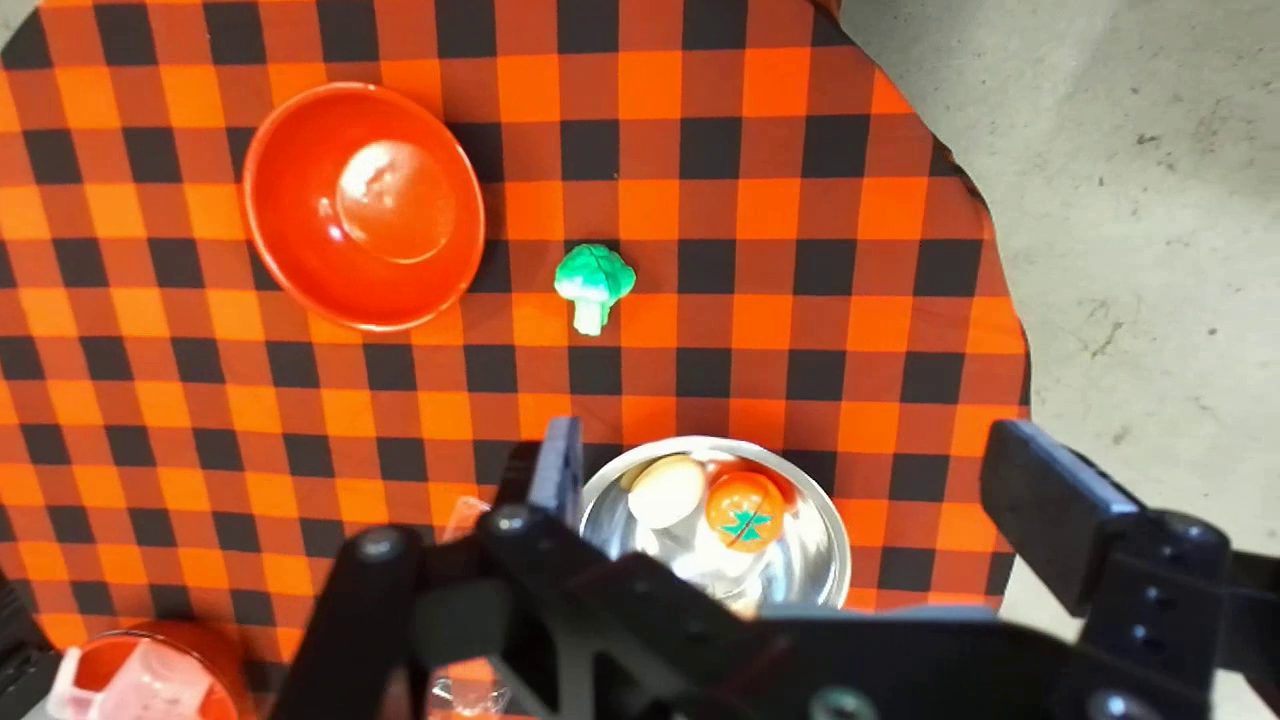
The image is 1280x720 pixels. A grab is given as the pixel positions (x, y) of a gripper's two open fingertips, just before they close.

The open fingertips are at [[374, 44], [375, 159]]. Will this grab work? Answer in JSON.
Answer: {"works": true}

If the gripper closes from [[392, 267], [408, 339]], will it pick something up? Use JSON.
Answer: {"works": true}

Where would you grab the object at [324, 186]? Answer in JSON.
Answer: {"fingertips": [[395, 258], [411, 345]]}

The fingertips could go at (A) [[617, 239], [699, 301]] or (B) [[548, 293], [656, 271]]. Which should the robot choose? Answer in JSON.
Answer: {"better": "B", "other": "misses"}

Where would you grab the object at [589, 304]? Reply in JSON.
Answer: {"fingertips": [[548, 252], [628, 316]]}

